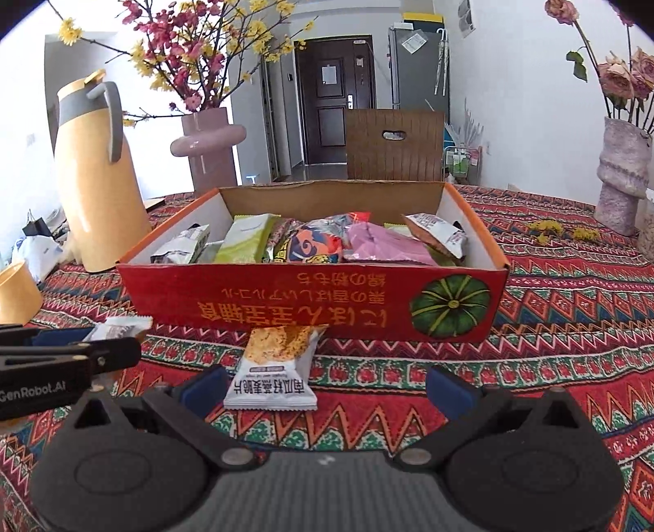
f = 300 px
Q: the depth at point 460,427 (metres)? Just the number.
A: 0.065
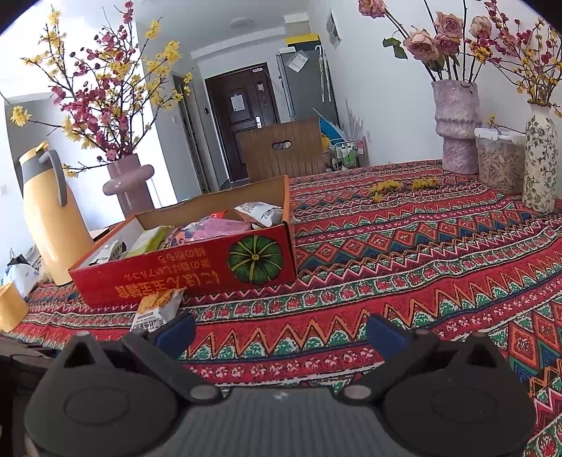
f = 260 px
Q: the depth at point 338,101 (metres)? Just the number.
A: 2.460
